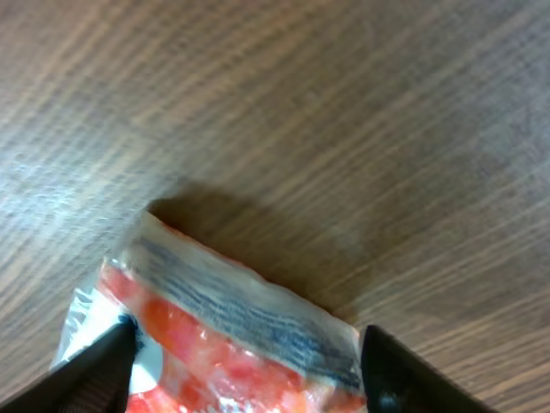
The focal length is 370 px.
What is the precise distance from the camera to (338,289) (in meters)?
0.11

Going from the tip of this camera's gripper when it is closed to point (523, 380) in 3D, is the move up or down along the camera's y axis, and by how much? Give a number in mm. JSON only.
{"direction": "down", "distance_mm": 21}

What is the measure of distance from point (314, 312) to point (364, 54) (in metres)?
0.07

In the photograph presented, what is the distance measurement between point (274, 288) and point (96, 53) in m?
0.08

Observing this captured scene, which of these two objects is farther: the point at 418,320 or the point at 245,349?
the point at 418,320

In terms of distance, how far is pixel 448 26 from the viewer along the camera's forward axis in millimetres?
86

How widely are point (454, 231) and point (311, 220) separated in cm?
3.9

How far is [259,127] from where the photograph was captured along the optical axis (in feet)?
0.31

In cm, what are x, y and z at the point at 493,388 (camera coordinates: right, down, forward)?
(7.0, 5.9, 12.5)

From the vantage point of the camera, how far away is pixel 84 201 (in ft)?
0.34

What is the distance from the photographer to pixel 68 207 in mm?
104

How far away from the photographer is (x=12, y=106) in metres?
0.09

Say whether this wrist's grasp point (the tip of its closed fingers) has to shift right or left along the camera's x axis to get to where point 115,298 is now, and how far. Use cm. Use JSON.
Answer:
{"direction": "left", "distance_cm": 3.1}

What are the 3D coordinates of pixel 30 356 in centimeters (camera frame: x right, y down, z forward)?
(-8.8, 5.4, 12.6)

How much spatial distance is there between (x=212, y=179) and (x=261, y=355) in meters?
0.05

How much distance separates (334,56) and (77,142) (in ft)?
0.23

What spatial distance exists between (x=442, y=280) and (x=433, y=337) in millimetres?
21

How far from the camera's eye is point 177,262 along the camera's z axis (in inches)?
3.74

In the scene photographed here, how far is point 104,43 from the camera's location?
0.288 feet

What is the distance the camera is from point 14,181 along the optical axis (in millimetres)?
102

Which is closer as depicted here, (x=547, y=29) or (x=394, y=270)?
(x=547, y=29)

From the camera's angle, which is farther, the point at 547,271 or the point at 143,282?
the point at 547,271

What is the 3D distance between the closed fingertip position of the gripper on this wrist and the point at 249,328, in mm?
5

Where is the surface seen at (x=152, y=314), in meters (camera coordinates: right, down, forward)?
(-0.029, 0.026, 0.086)

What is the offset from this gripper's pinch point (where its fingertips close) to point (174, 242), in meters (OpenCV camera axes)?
(-0.020, -0.025, 0.006)
